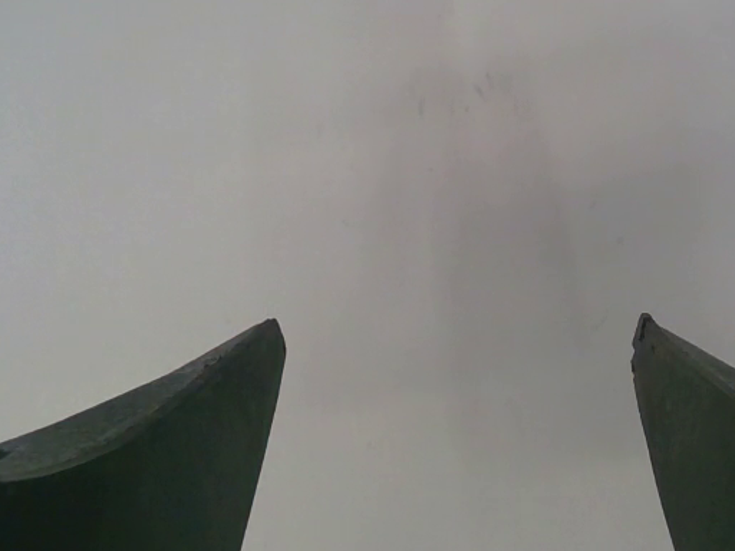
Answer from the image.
### In this picture, how far from the camera is the point at column 409, row 495?
Options: 6.6 cm | 12.6 cm | 23.9 cm
23.9 cm

### Please tell me the depth of the point at column 659, row 518 as seen from the camera.
Options: 11.0 cm | 20.8 cm
20.8 cm

### In this picture, how far from the camera is the point at column 685, row 207?
Options: 47.7 cm | 25.1 cm
25.1 cm

